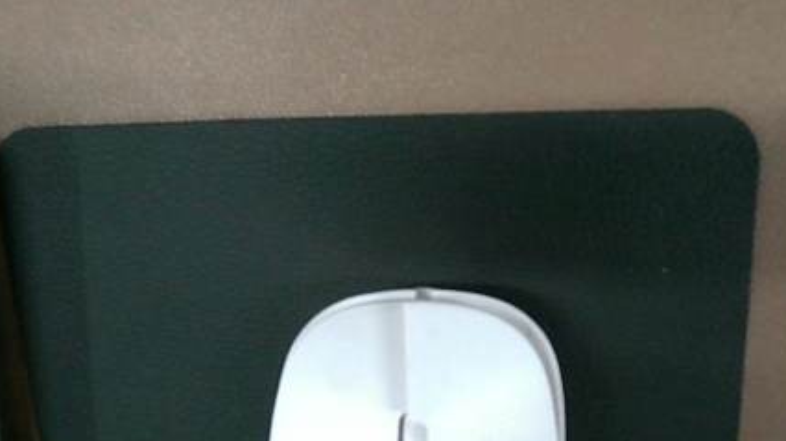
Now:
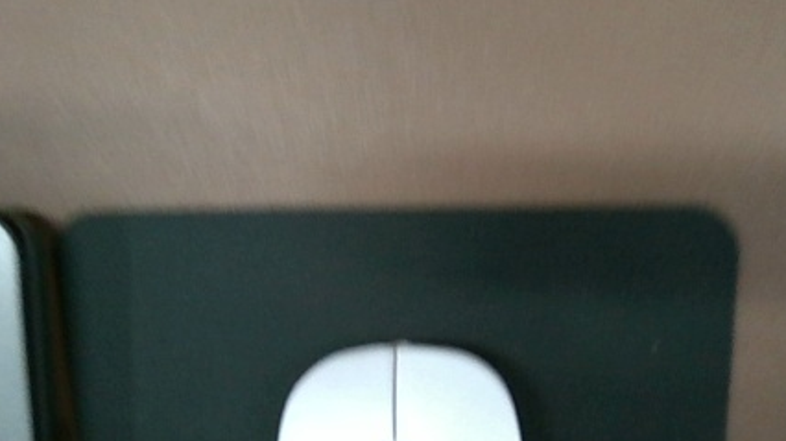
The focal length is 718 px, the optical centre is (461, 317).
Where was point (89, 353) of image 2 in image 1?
[38, 288]
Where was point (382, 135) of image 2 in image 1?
[357, 33]
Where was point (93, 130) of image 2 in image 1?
[30, 33]
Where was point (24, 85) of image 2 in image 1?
out of view
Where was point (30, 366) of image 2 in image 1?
out of view
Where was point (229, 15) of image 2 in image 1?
out of view
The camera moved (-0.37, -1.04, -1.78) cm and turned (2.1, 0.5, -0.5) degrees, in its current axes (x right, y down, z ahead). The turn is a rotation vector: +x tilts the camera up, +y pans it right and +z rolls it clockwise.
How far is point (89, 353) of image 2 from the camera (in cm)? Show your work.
Match in image 1: (38, 288)
Lens distortion: small
Without the rotation = (38, 288) rotated by (-2.1, -0.5, 0.5) degrees = (30, 311)
Shift in x = 30 - 89 = -59 px
Pixels from centre = 30 - 461 = -431 px
Depth = (focal length * move right - pixels from centre * move ahead) / shift = (718 * (-0.37) - (-431) * (-1.78)) / (-59) = (-265.66 - 767.18) / (-59) = -1032.84 / (-59) = 17.5 cm
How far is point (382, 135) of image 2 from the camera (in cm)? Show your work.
Match in image 1: (357, 33)
Lens distortion: small
Without the rotation = (357, 33) rotated by (-2.1, -0.5, 0.5) degrees = (354, 62)
Shift in y = 62 - 135 = -73 px
Pixels from centre = 62 - 317 = -255 px
Depth = (focal length * move down - pixels from centre * move ahead) / shift = (718 * (-1.04) - (-255) * (-1.78)) / (-73) = (-746.72 - 453.9) / (-73) = -1200.62 / (-73) = 16.4 cm
